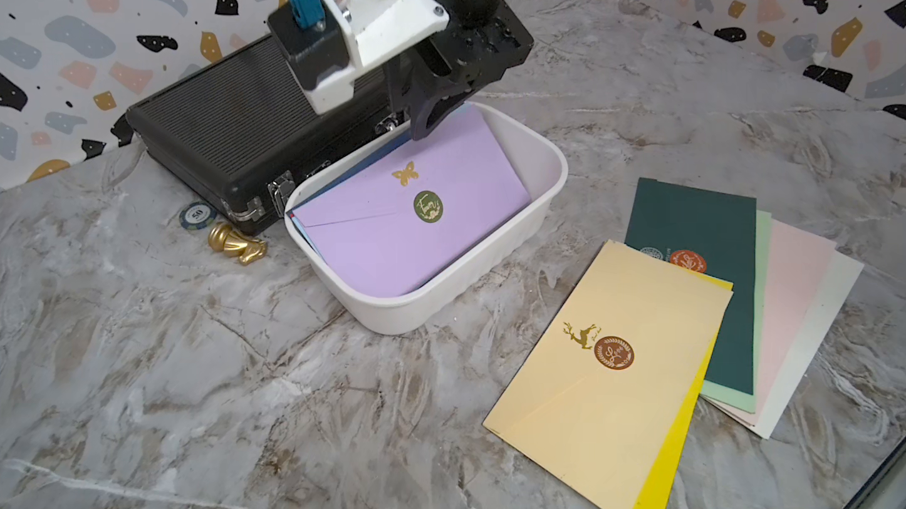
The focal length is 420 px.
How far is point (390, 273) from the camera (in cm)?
35.5
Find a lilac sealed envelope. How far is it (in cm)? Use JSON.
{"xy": [388, 234], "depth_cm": 36.1}
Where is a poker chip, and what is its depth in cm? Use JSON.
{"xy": [197, 213], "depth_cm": 44.4}
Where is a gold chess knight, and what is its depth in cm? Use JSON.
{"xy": [237, 244], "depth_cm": 40.6}
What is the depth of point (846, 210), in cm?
42.8
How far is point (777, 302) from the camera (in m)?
0.368
